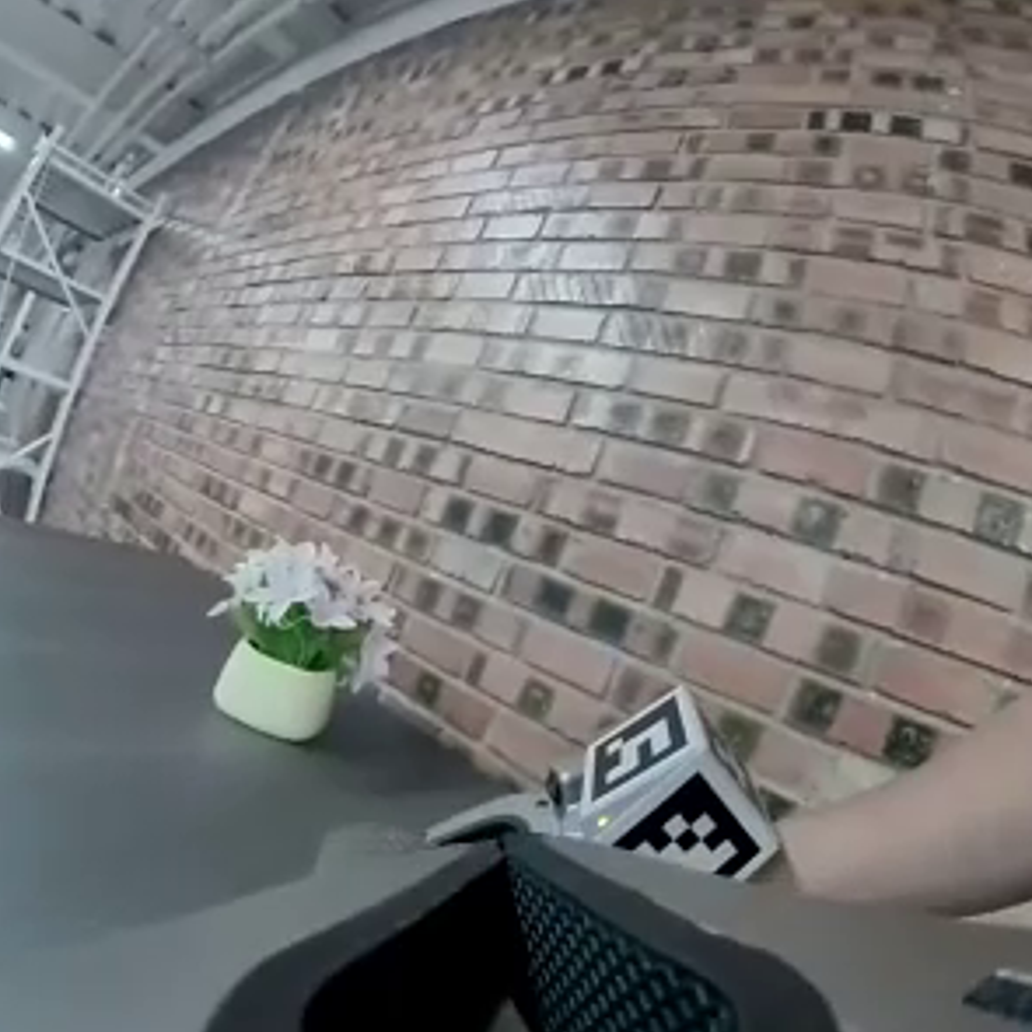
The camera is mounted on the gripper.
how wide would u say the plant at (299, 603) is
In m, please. 0.122 meters
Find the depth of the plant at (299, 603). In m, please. 0.498 meters
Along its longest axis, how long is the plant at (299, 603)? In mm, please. 186 millimeters
